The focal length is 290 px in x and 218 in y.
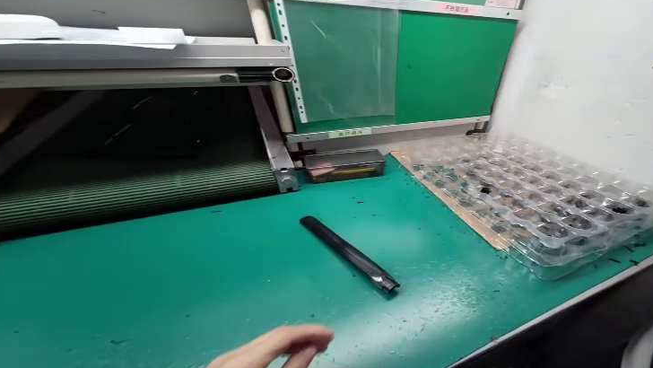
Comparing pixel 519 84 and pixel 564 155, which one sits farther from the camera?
pixel 519 84

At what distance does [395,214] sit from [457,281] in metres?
0.20

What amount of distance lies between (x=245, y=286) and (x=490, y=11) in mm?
856

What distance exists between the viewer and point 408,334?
0.34 m

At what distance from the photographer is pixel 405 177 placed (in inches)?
26.42

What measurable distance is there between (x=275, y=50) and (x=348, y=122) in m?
0.61

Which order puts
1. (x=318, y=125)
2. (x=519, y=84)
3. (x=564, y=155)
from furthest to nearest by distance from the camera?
(x=318, y=125), (x=519, y=84), (x=564, y=155)

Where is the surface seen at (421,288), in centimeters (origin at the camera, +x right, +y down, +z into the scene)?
(13.6, 20.0, 39.0)

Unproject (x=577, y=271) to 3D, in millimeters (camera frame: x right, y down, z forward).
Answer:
(388, 185, 365)

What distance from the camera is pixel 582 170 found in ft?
1.68

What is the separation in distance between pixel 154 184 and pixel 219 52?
334mm

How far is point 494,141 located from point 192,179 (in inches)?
28.52

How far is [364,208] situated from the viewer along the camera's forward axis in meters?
0.59

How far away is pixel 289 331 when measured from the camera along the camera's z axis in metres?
0.25

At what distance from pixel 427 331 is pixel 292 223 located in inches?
13.08

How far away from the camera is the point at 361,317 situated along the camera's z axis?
371 millimetres

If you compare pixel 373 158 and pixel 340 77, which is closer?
pixel 340 77

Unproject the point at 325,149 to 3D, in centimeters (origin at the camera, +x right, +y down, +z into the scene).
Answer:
(0.3, -11.7, 74.9)

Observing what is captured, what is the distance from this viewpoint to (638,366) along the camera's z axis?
0.38 meters

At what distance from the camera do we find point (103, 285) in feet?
1.61

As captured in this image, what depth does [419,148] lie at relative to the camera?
68.5 cm

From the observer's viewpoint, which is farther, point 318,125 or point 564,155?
point 318,125

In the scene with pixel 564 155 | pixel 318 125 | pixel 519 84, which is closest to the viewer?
pixel 564 155
